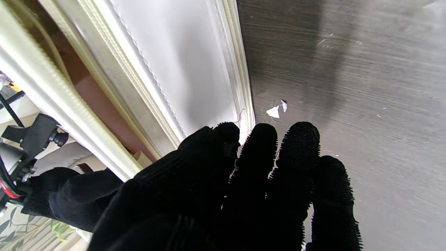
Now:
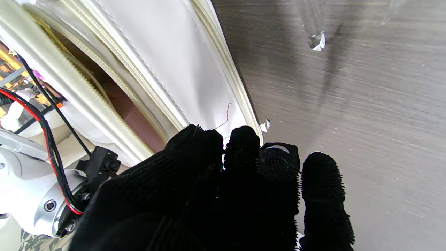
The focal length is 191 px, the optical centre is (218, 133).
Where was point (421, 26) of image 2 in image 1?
out of view
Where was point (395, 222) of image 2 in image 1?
[431, 233]
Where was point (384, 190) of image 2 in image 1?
[431, 196]
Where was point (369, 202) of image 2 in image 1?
[402, 209]
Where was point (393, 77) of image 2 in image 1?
out of view
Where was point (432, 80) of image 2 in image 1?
out of view
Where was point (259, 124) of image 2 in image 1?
[271, 109]
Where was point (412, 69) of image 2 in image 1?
out of view
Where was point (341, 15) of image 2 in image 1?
out of view
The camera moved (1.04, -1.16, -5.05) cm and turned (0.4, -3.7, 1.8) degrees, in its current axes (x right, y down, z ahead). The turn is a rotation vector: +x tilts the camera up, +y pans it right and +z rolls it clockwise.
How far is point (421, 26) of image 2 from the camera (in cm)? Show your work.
Same point in image 1: out of view, so can't triangulate
Depth by eye ≈ 8.2 cm
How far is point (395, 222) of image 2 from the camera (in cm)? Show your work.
Same point in image 1: (431, 233)
Lens distortion: too large to triangulate
Depth by eye ≈ 20.0 cm
